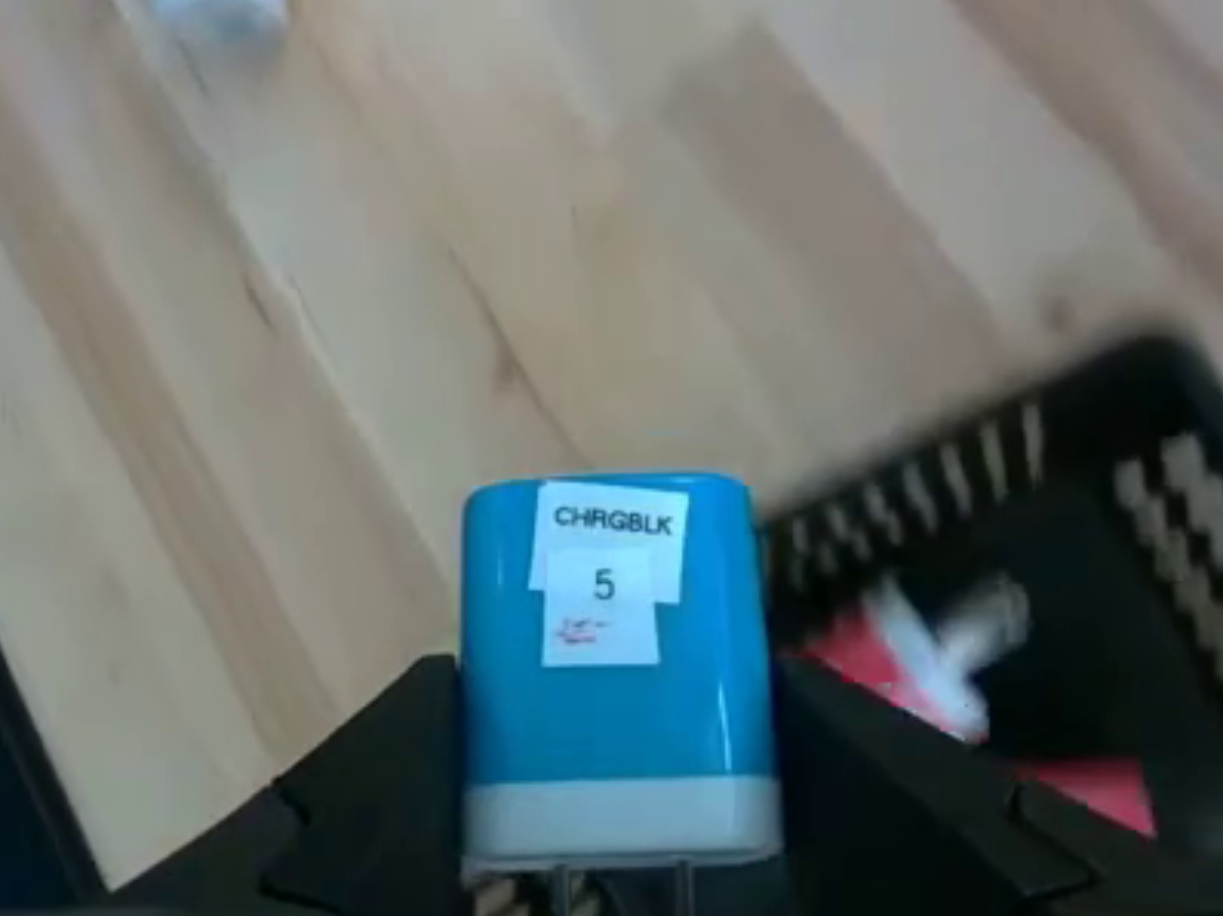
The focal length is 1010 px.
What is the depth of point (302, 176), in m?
0.27
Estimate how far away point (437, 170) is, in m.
0.25
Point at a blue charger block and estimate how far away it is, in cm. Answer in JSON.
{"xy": [619, 680], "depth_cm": 10.2}
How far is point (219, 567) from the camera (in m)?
0.28
